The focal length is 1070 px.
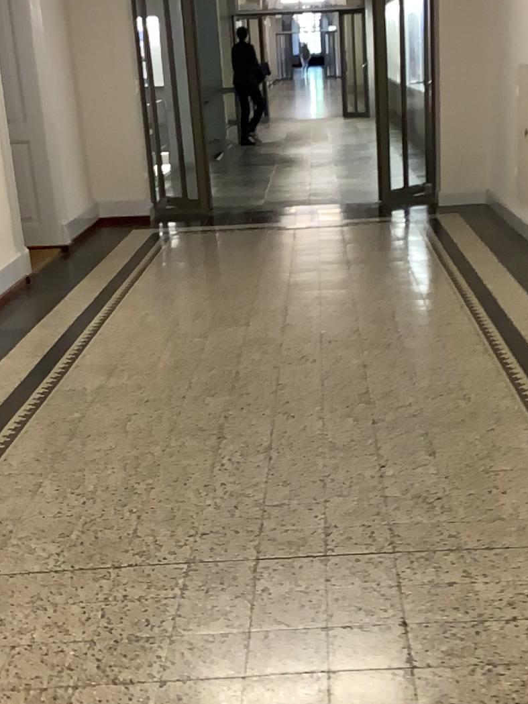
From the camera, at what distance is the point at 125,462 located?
3.96 meters

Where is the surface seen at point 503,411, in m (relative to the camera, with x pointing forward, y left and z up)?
(4.21, -0.95, -0.24)

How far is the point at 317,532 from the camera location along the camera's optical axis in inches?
129

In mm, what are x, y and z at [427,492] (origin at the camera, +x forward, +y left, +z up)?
(3513, -542, -464)

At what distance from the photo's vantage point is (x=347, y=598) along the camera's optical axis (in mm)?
2858

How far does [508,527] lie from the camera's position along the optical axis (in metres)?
3.21

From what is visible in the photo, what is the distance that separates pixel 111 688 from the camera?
2.53 m

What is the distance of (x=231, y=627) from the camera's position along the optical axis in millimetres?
2749

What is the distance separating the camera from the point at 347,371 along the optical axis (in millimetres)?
4844

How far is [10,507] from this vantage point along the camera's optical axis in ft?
11.9

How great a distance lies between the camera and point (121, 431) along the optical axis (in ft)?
14.0
